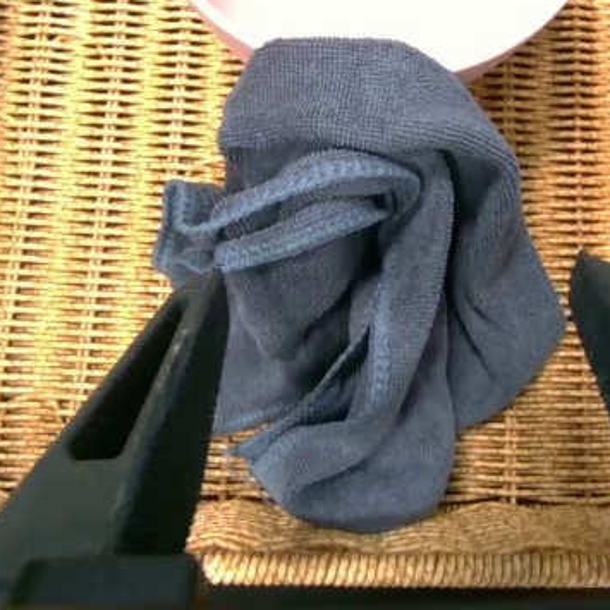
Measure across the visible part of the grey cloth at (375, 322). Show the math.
True span ≈ 14.5 cm
Edge pixels: (274, 42), (439, 499)
Span in the image = √((439 − 274)² + (499 − 42)²) = 486 px
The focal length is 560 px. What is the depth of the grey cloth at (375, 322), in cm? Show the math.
Distance = focal length × true span ÷ span in the image = 560 × 14.5 ÷ 486 = 16.7 cm
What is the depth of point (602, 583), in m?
0.157
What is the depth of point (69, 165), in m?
0.227
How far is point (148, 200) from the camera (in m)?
0.228
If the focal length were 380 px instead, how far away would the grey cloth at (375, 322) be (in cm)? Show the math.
Distance = focal length × true span ÷ span in the image = 380 × 14.5 ÷ 486 = 11.3 cm
